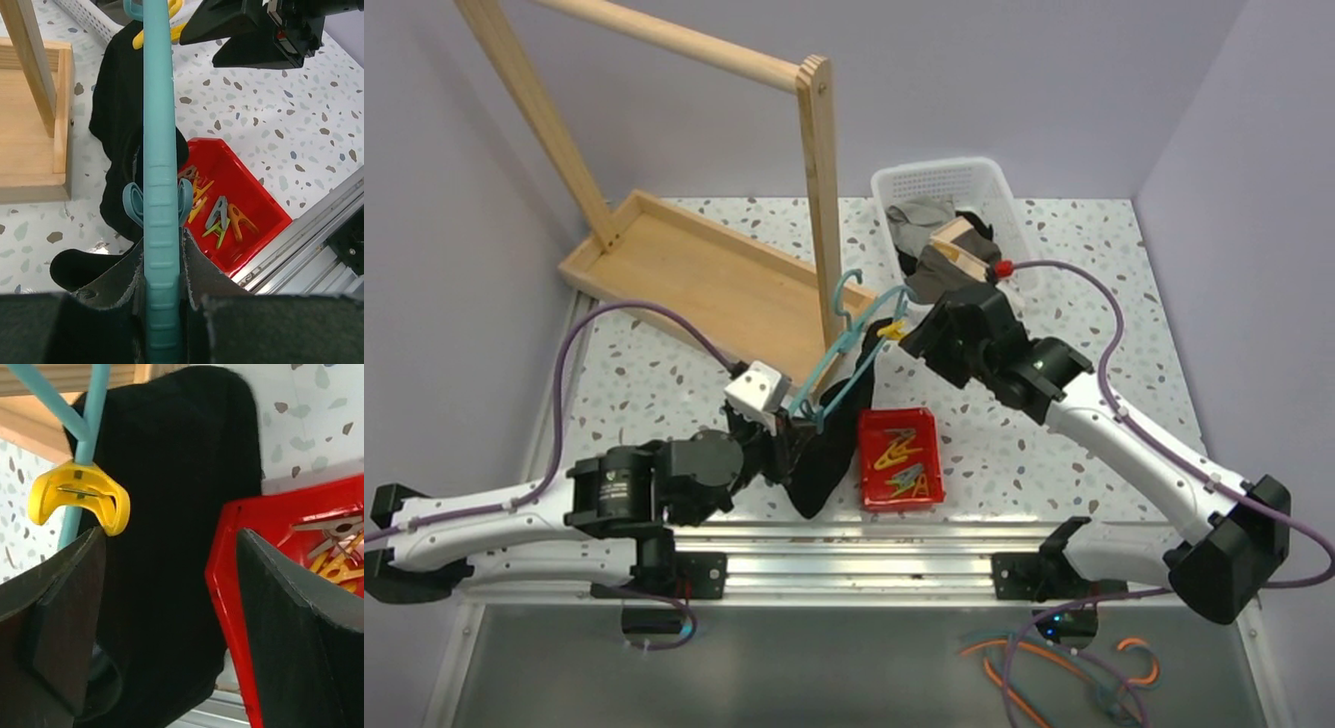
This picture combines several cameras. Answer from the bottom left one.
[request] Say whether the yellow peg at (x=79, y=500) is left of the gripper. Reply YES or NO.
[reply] YES.
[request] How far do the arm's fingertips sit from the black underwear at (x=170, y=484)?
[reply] 12 cm.
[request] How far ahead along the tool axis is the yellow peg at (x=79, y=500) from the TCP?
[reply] 2 cm.
